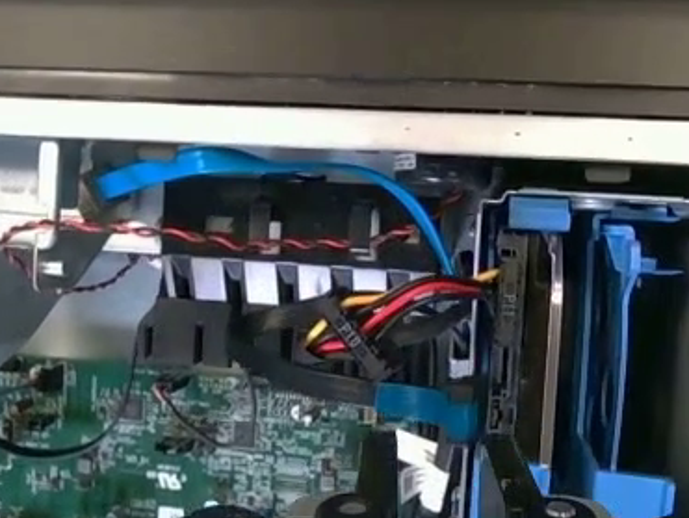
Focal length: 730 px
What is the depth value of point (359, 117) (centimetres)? 19.3 cm
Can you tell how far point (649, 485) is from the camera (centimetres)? 19.5 cm
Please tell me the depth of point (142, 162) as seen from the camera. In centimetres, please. 21.8 cm
